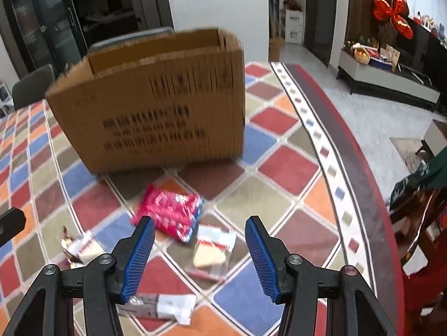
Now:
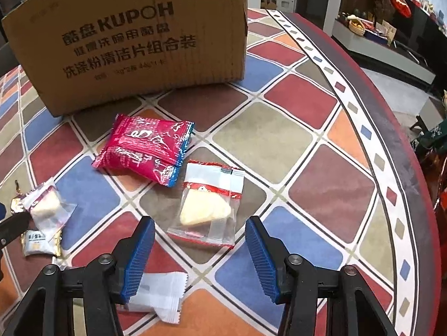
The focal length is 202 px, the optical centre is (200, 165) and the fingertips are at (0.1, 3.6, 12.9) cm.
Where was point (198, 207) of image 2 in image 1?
[205, 255]
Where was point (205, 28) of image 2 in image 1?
[213, 124]
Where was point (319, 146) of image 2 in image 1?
[295, 210]
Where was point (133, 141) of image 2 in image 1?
[161, 209]
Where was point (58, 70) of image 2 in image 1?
[99, 144]
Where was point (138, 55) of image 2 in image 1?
[162, 141]
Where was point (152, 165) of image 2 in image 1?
[175, 226]
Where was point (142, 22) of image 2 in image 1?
[165, 119]
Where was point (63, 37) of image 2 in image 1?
[103, 122]
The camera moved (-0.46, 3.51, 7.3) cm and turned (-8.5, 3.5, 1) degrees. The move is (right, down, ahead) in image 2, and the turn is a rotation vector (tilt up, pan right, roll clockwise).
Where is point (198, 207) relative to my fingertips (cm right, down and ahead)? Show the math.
In image 1: (205, 255)
Lens distortion: too large to triangulate
Estimated depth ≈ 12.6 cm
Right of the camera = (x − centre x) × depth / focal length = (198 − 200) × 12.6 / 202 = -0.1 cm
Down from the camera = (y − centre y) × depth / focal length = (207 − 165) × 12.6 / 202 = 2.6 cm
From the fingertips = (right, down, depth) − fingertips = (-0.1, 2.6, 12.6) − (0.1, 3.6, 12.9) = (-0.2, -1.0, -0.3) cm
If I closed now, would that point be between the fingertips? maybe
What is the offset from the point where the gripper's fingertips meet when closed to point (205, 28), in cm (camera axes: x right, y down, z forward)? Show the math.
In image 1: (213, 124)
Lens distortion: too large to triangulate
Estimated depth ≈ 14.0 cm
Right of the camera ≈ 0.5 cm
Down from the camera ≈ -11.4 cm
From the fingertips = (right, down, depth) − fingertips = (0.5, -11.4, 14.0) − (0.1, 3.6, 12.9) = (0.4, -15.0, 1.1) cm
If I closed now, would that point be between the fingertips? no
